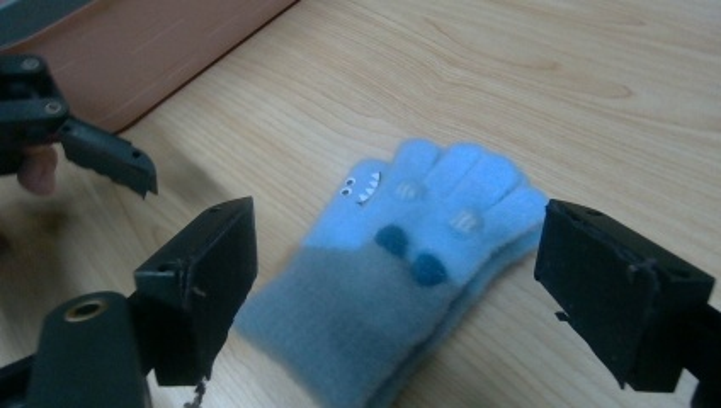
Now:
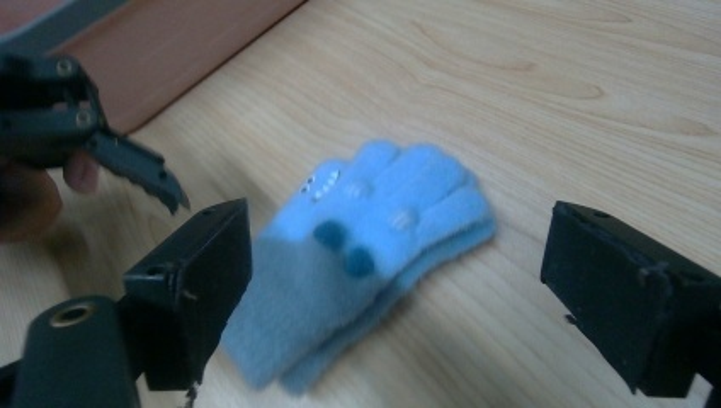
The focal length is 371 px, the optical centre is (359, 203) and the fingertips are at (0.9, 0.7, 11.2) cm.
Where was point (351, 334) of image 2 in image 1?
[426, 348]
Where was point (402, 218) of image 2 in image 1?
[467, 220]
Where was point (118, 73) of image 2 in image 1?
[108, 64]
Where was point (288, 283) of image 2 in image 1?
[354, 295]
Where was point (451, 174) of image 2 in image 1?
[506, 173]
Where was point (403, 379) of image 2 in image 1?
[481, 393]
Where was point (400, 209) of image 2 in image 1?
[463, 211]
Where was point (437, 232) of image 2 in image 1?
[507, 233]
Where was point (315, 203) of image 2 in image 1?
[362, 206]
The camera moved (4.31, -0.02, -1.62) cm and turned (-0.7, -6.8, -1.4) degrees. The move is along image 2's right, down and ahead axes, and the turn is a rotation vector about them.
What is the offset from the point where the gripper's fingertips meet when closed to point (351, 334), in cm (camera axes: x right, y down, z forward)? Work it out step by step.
Same point in image 1: (426, 348)
Lens distortion: small
With the camera's turn undone = (426, 348) rotated by (0.7, 6.8, 1.4) degrees = (469, 349)
Parallax in x = 469 − 351 = 118 px
Pixels from centre = 469 − 359 = 110 px
Depth = (focal length × move right − pixels from centre × move ahead) ÷ parallax = (371 × 4.31 − 110 × (-1.62)) ÷ 118 = (1599.01 − (-178.2)) ÷ 118 = 1777.21 ÷ 118 = 15.1 cm
Right of the camera = (x − centre x) × depth ÷ focal length = (351 − 359) × 15.1 ÷ 371 = -0.3 cm
Down from the camera = (y − centre y) × depth ÷ focal length = (334 − 203) × 15.1 ÷ 371 = 5.3 cm
Offset = (right, down, depth) − fingertips = (-0.3, 5.3, 15.1) − (0.9, 0.7, 11.2) = (-1.2, 4.6, 3.9) cm
Is that point where the fingertips would close? no
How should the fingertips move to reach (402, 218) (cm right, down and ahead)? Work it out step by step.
Same point in image 1: (467, 220)
Lens distortion: small
With the camera's turn undone = (467, 220) rotated by (0.7, 6.8, 1.4) degrees = (516, 219)
Parallax in x = 516 − 402 = 114 px
Pixels from centre = 516 − 359 = 157 px
Depth = (focal length × move right − pixels from centre × move ahead) ÷ parallax = (371 × 4.31 − 157 × (-1.62)) ÷ 114 = (1599.01 − (-254.34)) ÷ 114 = 1853.35 ÷ 114 = 16.3 cm
Right of the camera = (x − centre x) × depth ÷ focal length = (402 − 359) × 16.3 ÷ 371 = 1.9 cm
Down from the camera = (y − centre y) × depth ÷ focal length = (218 − 203) × 16.3 ÷ 371 = 0.7 cm
Offset = (right, down, depth) − fingertips = (1.9, 0.7, 16.3) − (0.9, 0.7, 11.2) = (1.0, 0.0, 5.1) cm
Is that point where the fingertips would close? no
